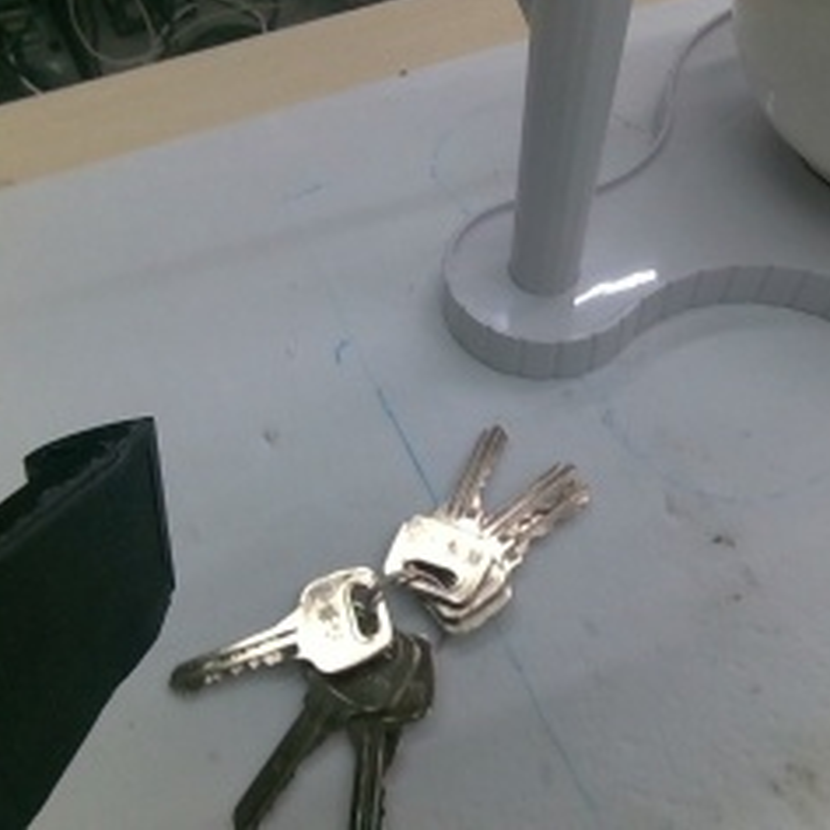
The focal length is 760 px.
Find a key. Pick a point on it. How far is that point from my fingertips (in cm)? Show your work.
Where the fingertips would meet: pixel (521, 452), depth ≈ 11.2 cm
Key: pixel (334, 632), depth ≈ 17.3 cm
Ahead = object depth − fingertip depth = 17.3 − 11.2 = 6.1 cm
Right of the fingertips ≈ -3.7 cm
Down from the fingertips ≈ 4.5 cm
Distance = √(ahead² + right² + down²) = √(6.1² + (-3.7)² + 4.5²) = 8.4 cm
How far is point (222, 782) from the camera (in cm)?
15.9
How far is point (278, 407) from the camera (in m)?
0.21
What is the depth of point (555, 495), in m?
0.19
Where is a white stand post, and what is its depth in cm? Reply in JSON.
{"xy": [579, 85], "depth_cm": 16.2}
